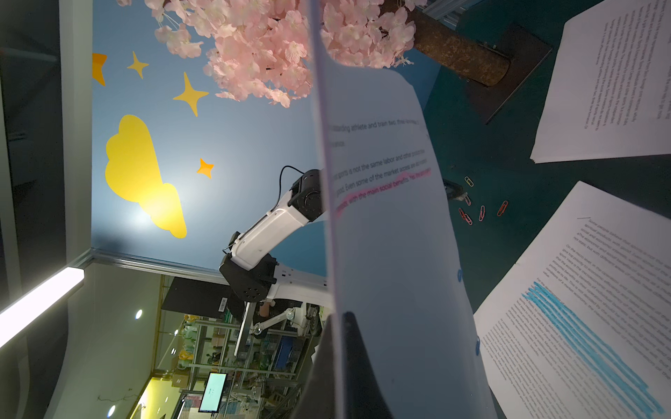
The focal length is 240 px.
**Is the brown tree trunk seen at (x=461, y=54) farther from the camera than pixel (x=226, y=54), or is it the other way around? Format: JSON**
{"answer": "brown tree trunk seen at (x=461, y=54)"}

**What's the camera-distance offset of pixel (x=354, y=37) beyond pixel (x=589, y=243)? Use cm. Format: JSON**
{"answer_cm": 9.4}

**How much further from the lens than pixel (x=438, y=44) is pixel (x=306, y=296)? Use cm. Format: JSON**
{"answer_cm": 12.2}

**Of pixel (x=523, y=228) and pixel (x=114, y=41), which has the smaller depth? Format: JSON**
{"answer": "pixel (x=523, y=228)"}

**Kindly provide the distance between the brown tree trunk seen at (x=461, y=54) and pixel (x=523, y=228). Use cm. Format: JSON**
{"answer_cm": 31.1}

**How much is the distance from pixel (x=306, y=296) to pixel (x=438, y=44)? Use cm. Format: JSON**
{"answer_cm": 55.8}

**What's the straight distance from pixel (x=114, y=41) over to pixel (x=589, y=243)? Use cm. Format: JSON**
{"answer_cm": 108.0}

